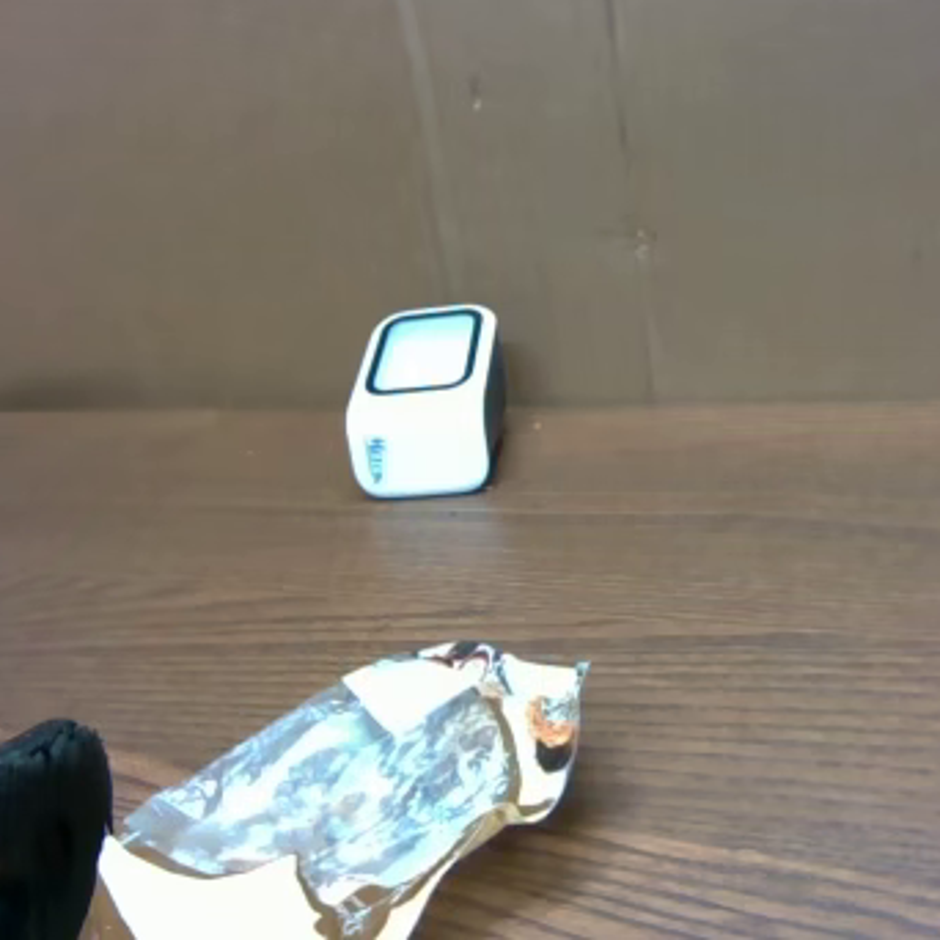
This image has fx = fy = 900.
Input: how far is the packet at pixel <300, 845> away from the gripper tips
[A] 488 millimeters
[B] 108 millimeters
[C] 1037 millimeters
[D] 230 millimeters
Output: [D]
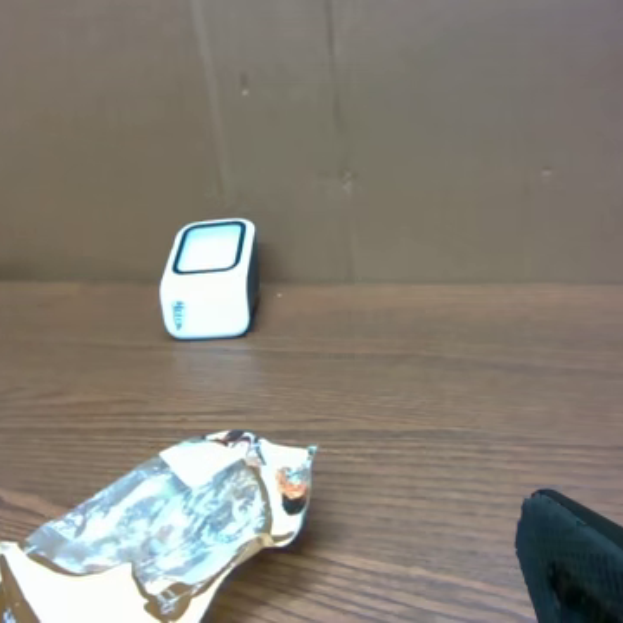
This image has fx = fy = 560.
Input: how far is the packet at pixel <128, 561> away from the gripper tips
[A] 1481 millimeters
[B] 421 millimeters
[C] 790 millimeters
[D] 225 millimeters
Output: [D]
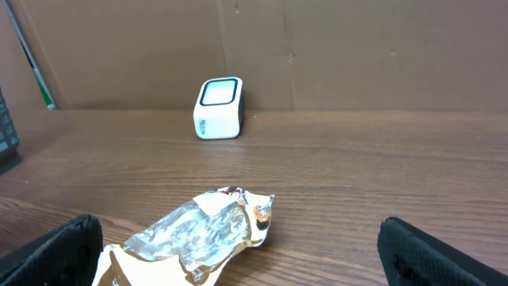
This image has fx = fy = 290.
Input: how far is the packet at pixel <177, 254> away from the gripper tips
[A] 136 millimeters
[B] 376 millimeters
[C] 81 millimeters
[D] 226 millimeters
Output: [D]
